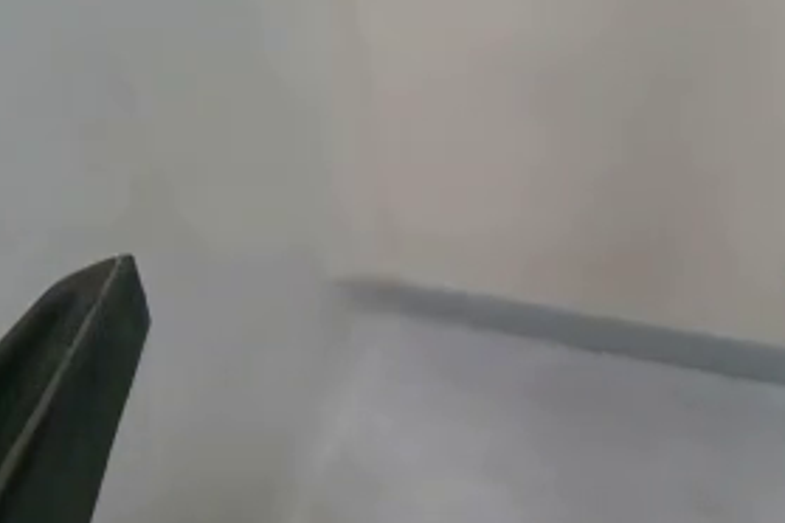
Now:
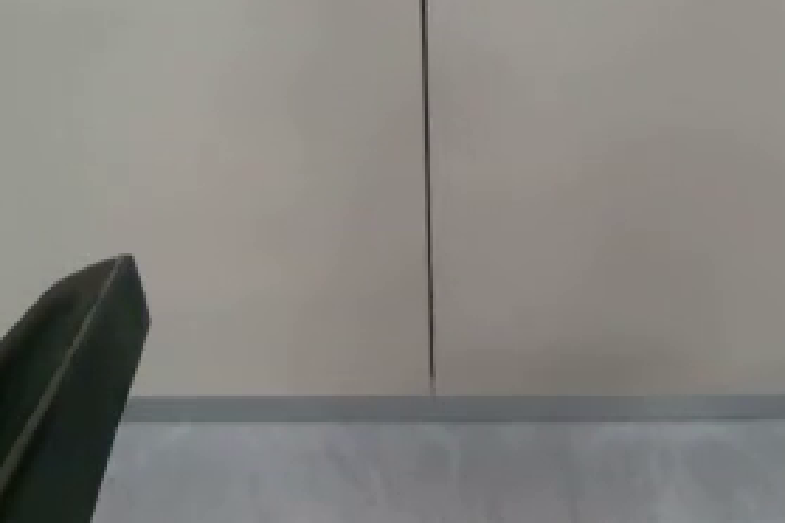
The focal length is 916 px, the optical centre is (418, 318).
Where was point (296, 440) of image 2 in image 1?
[660, 378]
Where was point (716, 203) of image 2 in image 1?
out of view
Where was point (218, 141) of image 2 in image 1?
[713, 74]
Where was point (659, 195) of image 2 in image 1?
out of view
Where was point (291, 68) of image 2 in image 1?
out of view
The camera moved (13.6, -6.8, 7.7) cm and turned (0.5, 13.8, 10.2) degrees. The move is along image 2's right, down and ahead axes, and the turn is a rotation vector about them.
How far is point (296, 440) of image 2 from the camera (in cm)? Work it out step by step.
In image 1: (660, 378)
Lens distortion: small
With the camera's turn undone = (660, 378) rotated by (-0.5, -13.8, -10.2) degrees = (442, 361)
Parallax in x = 442 − 296 = 146 px
Pixels from centre = 442 − 418 = 24 px
Depth = (focal length × move right − pixels from centre × move ahead) / parallax = (916 × 13.6 − 24 × 7.7) / 146 = (12457.6 − 184.8) / 146 = 12272.8 / 146 = 84.1 cm
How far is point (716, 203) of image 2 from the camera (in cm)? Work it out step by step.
In image 1: out of view, so can't triangulate
Depth ≈ 59.1 cm
